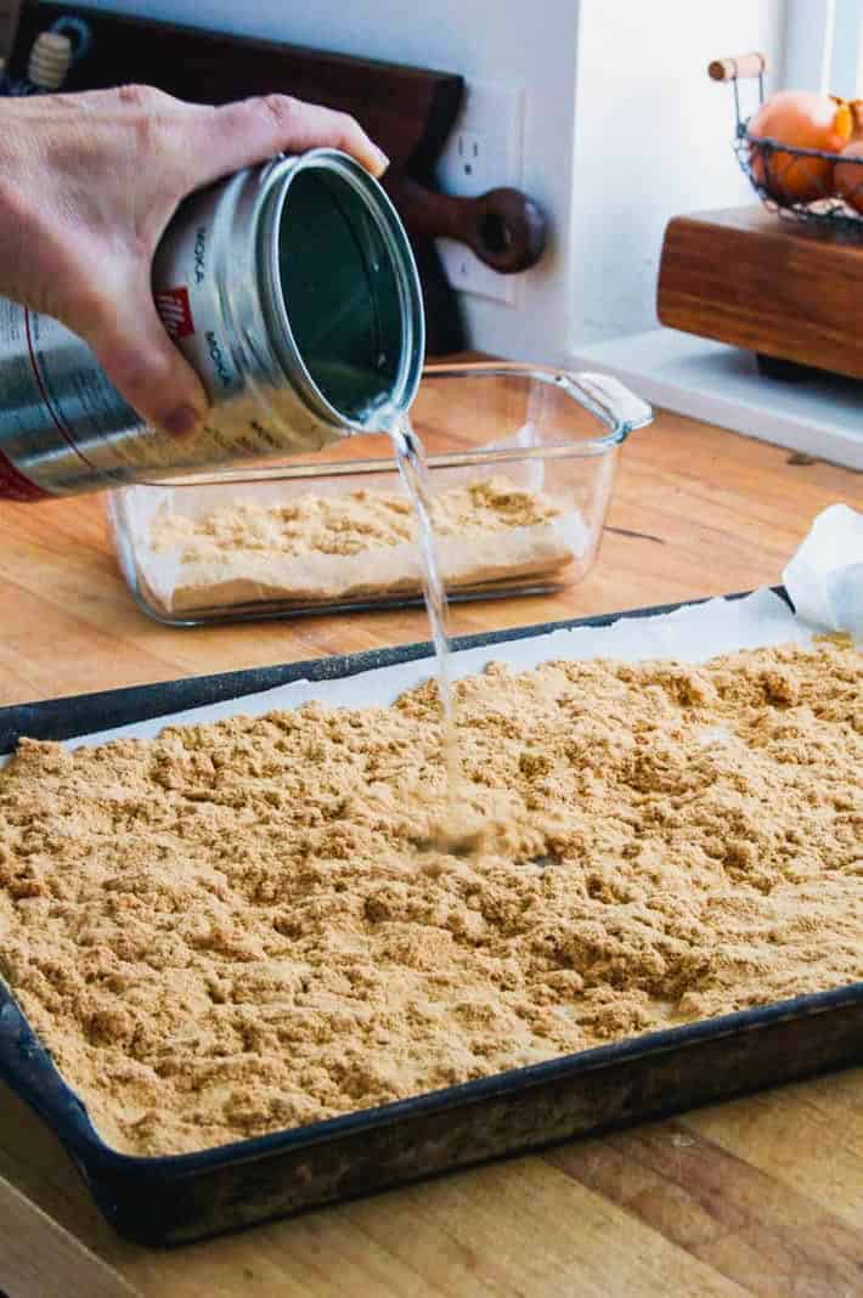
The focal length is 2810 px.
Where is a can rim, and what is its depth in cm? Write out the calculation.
Position in the image: (401, 278)
Opposite edges: (312, 151), (367, 432)
Apparent size = √((367 - 312)² + (432 - 151)²) = 286 px
Actual size ≈ 9.0 cm
Distance = focal length · actual size / apparent size = 2810 · 9.0 / 286 = 88.4 cm
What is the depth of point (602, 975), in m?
0.946
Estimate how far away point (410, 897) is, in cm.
98.3
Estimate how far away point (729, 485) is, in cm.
137.9
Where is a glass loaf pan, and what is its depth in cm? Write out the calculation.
Position in the image: (361, 507)
Opposite edges: (123, 573), (649, 421)
Apparent size = √((649 - 123)² + (573 - 421)²) = 548 px
Actual size ≈ 24.0 cm
Distance = focal length · actual size / apparent size = 2810 · 24.0 / 548 = 123.1 cm
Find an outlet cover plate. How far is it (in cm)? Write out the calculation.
Position in the image: (481, 173)
Opposite edges: (474, 292), (490, 82)
Apparent size = √((490 - 474)² + (292 - 82)²) = 211 px
Actual size ≈ 11.8 cm
Distance = focal length · actual size / apparent size = 2810 · 11.8 / 211 = 157.1 cm
